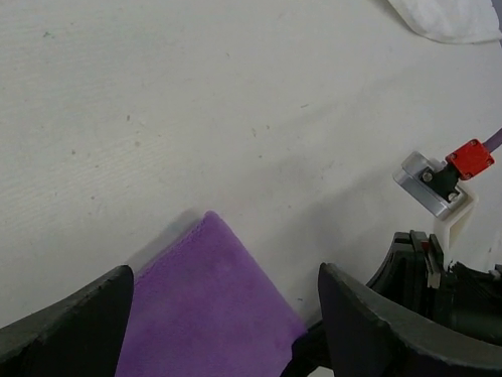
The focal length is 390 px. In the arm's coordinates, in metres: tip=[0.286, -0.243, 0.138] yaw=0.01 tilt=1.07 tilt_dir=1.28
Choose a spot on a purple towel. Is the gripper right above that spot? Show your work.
Purple towel: at (211, 334)
Going straight down, the gripper lands at: (147, 266)
Gap right in the image ≈ 0.046 m
Gap up in the image ≈ -0.045 m
Image right, in the arm's axes = (cos(yaw), sin(yaw)) = (cos(0.01), sin(0.01)) = (1.000, 0.010)
Image up, in the arm's axes = (-sin(yaw), cos(yaw)) = (-0.010, 1.000)
Move = gap right × image right + gap up × image up = 0.046 × (1.000, 0.010) + (-0.045) × (-0.010, 1.000) = (0.046, -0.045) m
Target = tip + move = (0.286, -0.243) + (0.046, -0.045) = (0.332, -0.288) m
Distance to move = √(0.046² + (-0.045)²) = 0.064 m
Lined up (within 0.02 m)? 0.064 ≥ 0.02, so no
